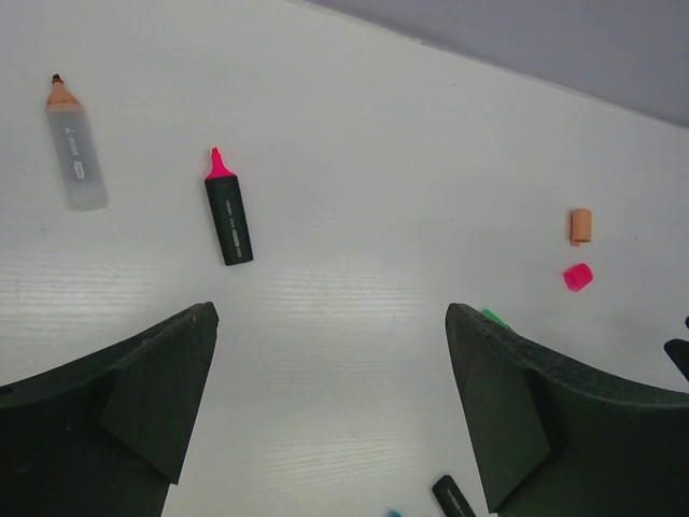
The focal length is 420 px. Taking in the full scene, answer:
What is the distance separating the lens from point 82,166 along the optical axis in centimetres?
31.0

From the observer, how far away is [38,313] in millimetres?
299

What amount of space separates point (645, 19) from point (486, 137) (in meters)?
0.184

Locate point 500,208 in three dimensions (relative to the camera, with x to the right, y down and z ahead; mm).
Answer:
(174, -64, 479)

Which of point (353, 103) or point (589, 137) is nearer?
point (353, 103)

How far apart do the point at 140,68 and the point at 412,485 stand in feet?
1.456

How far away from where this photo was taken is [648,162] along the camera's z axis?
23.55 inches

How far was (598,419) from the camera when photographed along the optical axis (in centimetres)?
6.0

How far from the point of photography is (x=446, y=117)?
1.515 ft

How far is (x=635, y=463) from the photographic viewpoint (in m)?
0.055

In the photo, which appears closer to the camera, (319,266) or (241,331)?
(241,331)

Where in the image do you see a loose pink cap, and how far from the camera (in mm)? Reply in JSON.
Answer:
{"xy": [577, 276], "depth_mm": 501}

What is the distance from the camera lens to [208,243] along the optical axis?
0.350 m

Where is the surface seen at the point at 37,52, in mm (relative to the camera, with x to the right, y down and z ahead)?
(-234, -160, 314)

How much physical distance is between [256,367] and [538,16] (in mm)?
436

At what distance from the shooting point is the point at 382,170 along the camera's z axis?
0.424 m

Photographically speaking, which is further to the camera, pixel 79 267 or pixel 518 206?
pixel 518 206

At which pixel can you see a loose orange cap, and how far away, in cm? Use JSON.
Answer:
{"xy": [581, 225], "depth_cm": 50.7}

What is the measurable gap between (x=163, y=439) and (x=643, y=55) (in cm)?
60.6
